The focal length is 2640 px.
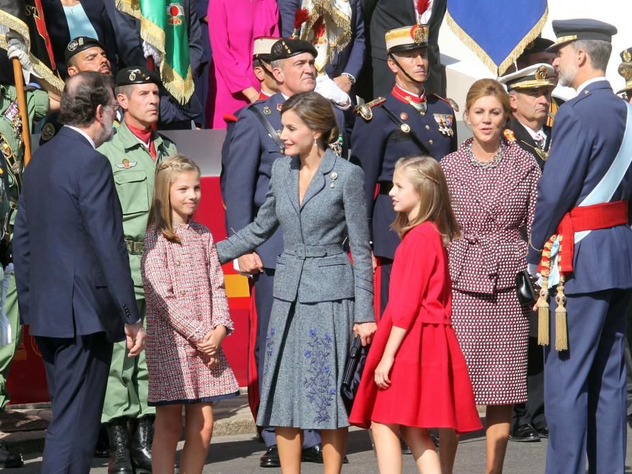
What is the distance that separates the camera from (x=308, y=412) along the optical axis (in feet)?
40.5

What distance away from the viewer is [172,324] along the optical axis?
509 inches

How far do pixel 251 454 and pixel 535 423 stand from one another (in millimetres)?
2052

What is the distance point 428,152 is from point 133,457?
2567mm

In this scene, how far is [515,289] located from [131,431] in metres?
2.70

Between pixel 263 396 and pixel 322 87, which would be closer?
pixel 263 396

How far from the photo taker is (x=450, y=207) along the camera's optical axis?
12.3 m

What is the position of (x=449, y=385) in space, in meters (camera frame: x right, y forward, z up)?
(0.60, 11.84, -0.67)

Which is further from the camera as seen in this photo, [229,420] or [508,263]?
[229,420]

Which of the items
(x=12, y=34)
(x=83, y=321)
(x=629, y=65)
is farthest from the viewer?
(x=12, y=34)

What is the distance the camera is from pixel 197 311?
13.0 meters

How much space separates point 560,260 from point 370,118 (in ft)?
11.8

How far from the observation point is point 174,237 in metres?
13.0

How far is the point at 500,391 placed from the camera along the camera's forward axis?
43.2 ft

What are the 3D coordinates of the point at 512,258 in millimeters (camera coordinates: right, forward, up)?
(992, 13343, -107)

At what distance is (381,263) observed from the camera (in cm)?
1587

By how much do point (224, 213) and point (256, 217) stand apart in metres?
4.05

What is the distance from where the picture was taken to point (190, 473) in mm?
12977

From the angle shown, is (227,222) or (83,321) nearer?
(83,321)

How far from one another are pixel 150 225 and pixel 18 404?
3.83 meters

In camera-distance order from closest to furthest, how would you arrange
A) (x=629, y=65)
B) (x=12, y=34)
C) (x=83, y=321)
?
(x=83, y=321)
(x=629, y=65)
(x=12, y=34)

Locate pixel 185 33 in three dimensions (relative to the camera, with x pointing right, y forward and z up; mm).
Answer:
(-939, 19063, 1474)

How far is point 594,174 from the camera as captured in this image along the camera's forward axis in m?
12.1
